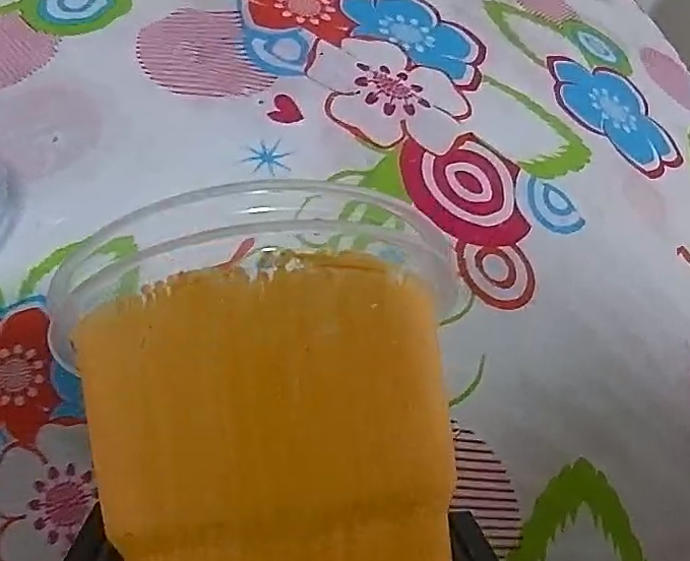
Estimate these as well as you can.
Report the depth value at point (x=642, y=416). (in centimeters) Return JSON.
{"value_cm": 19.2}
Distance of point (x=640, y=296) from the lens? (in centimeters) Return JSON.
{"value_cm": 22.3}
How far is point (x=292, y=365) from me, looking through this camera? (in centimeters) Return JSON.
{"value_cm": 8.7}
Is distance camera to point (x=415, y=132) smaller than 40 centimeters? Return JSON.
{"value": true}
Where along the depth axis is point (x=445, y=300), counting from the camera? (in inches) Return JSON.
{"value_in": 7.6}
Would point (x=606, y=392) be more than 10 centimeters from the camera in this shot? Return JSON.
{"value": true}
